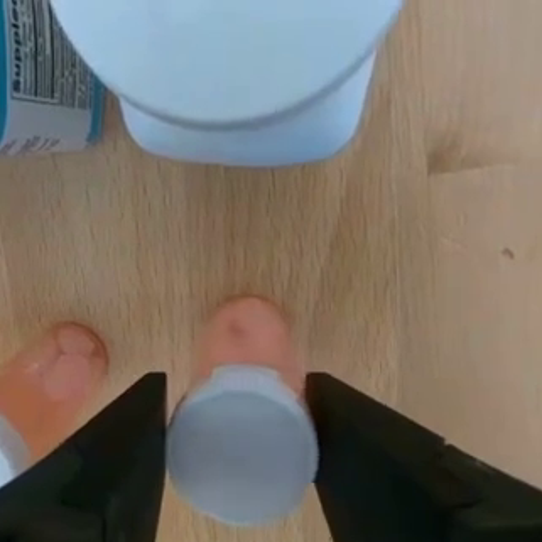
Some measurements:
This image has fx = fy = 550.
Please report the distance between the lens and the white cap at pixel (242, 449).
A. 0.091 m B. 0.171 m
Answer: A. 0.091 m
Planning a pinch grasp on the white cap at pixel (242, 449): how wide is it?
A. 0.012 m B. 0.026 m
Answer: B. 0.026 m
